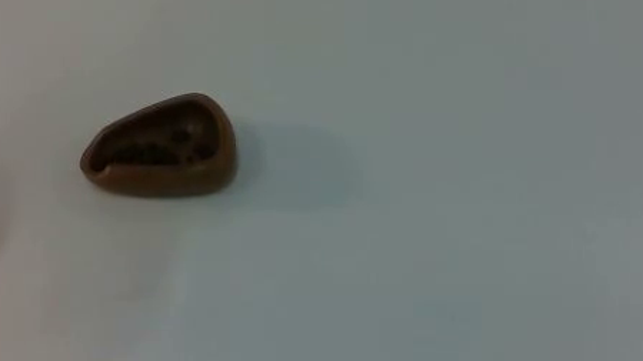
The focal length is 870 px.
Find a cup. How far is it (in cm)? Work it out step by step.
Position in the image: (162, 147)
Opposite edges: (85, 149), (237, 143)
Size in pixels = sqrt((237 - 85)**2 + (149 - 143)**2) = 152 px
Actual size ~ 9.0 cm
Distance from the camera = focal length * actual size / size in pixels = 870 * 9.0 / 152 = 51.5 cm
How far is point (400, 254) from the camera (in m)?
0.500
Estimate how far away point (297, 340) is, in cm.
46.4
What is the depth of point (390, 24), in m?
0.642
